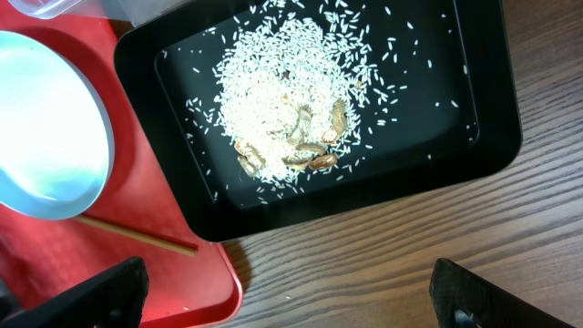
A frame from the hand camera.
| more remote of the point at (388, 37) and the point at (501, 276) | point at (501, 276) |
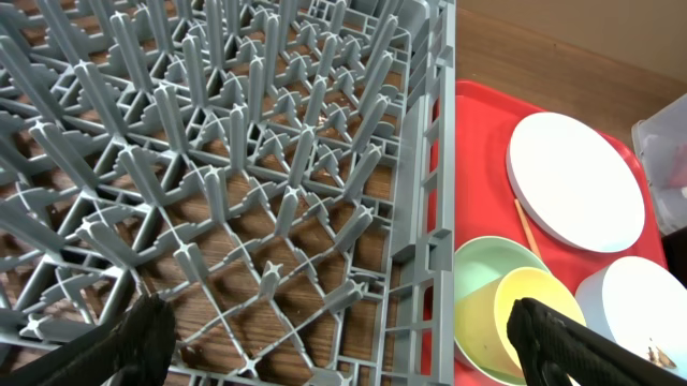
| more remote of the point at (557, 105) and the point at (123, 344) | point at (557, 105) |
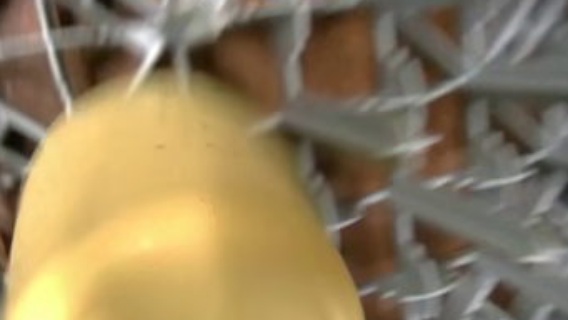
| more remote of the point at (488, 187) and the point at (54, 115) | point at (488, 187) |
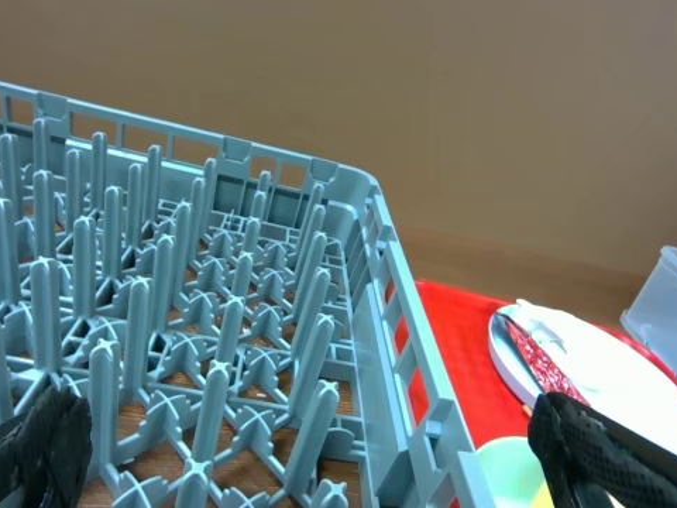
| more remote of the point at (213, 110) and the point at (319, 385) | point at (213, 110) |
